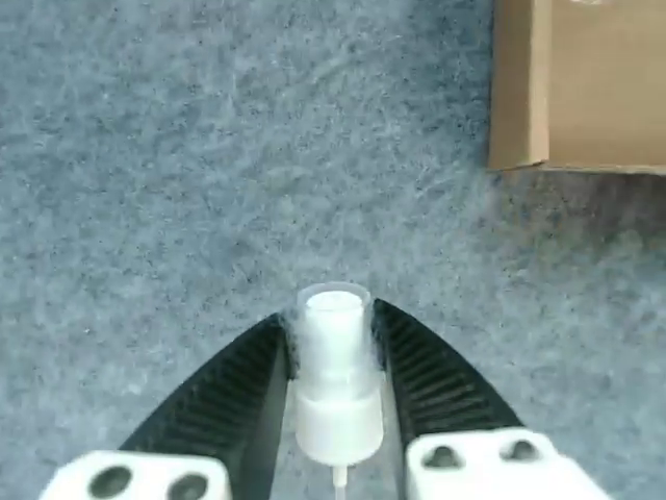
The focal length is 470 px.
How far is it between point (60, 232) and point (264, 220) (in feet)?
0.265

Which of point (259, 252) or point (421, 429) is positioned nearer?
point (421, 429)

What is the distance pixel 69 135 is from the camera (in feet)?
0.596

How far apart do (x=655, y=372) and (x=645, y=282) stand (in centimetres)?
3.5

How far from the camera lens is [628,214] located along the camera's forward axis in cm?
17.5

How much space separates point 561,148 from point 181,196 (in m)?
0.143

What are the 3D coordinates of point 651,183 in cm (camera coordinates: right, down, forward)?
(11.8, -2.3, 17.4)

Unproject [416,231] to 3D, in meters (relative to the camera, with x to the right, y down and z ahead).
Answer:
(0.032, -0.006, 0.179)

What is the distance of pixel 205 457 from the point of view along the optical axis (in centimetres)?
8.0

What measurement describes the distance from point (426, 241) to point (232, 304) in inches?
3.12

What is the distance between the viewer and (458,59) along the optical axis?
17.3 cm

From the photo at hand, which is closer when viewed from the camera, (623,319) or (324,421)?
(324,421)

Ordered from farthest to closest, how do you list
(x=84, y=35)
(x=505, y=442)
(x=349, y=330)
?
1. (x=84, y=35)
2. (x=349, y=330)
3. (x=505, y=442)

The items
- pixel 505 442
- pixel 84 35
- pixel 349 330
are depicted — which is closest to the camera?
pixel 505 442

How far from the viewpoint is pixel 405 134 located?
17.6 centimetres

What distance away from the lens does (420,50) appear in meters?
0.173

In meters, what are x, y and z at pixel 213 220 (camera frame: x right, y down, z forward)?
(-0.046, -0.010, 0.182)

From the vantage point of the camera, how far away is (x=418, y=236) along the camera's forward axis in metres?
0.179

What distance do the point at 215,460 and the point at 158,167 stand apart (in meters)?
0.130

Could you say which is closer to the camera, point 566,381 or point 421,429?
point 421,429

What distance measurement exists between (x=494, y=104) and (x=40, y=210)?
0.175 m

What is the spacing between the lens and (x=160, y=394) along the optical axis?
7.49 inches

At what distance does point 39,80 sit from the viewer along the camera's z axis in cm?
18.0
